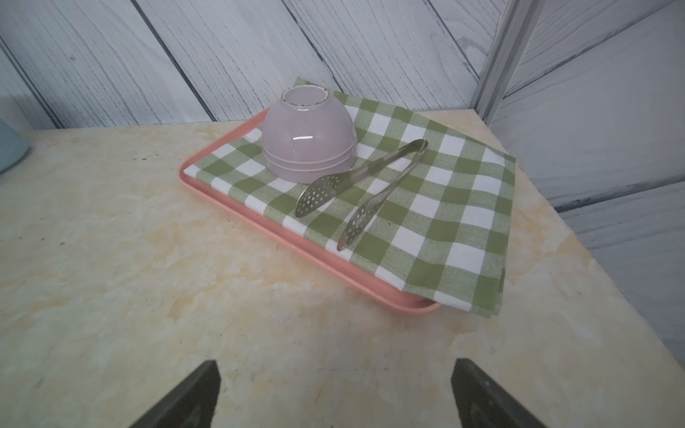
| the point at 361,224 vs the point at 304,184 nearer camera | the point at 361,224 |
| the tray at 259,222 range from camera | 22.7 cm |
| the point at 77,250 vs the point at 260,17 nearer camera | the point at 77,250 |
